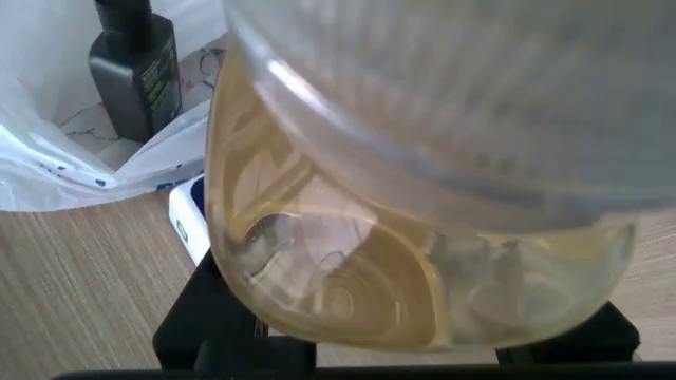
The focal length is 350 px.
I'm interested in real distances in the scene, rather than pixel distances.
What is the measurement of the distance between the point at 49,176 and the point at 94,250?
62 millimetres

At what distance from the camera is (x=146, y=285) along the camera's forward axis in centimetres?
26.1

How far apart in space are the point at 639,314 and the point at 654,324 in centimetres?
1.5

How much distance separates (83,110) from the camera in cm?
30.4

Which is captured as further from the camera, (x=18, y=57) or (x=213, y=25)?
(x=213, y=25)

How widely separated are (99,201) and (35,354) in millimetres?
110

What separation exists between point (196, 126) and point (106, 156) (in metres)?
0.10

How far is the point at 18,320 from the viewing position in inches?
8.86

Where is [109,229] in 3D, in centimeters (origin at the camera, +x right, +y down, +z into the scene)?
(-18.0, 3.3, 26.9)

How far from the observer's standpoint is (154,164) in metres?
0.24

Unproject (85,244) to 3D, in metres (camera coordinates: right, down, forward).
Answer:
(-0.191, 0.043, 0.258)

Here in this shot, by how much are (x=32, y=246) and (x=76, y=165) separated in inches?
3.09

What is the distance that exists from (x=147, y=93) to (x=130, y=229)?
4.27 inches

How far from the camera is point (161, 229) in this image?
0.28 metres

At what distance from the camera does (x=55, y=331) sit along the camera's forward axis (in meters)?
0.23

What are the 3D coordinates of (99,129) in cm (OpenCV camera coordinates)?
(-21.0, -5.2, 30.1)

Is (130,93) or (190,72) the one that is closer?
(130,93)

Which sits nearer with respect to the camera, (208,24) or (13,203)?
(13,203)

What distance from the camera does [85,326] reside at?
23.6 centimetres

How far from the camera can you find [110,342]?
237 millimetres

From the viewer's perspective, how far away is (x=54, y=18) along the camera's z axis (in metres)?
0.28
